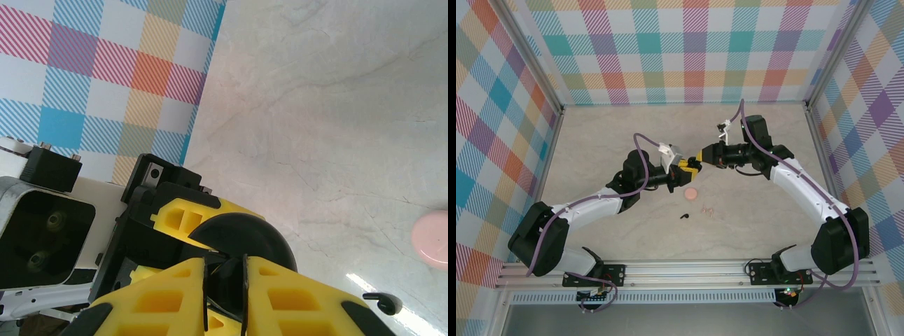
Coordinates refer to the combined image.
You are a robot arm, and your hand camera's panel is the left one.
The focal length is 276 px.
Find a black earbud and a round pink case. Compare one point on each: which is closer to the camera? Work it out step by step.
Black earbud: at (387, 304), depth ~ 26.8 cm
Round pink case: at (430, 240), depth ~ 23.2 cm
Comparison: 23.2 < 26.8
Closer to the camera: round pink case
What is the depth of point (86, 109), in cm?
63.8
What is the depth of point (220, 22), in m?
0.717
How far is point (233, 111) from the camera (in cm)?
55.6
